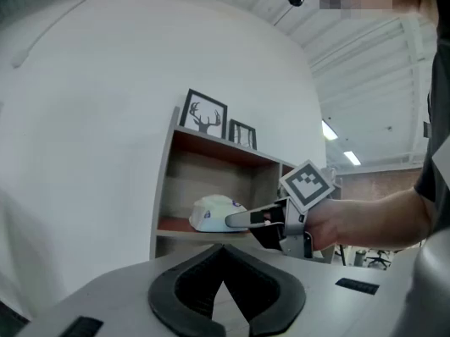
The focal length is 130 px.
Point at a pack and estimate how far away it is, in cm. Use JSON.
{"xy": [214, 214], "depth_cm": 27.1}
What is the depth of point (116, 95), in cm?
29.4
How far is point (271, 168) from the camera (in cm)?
38.4
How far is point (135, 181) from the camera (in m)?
0.319
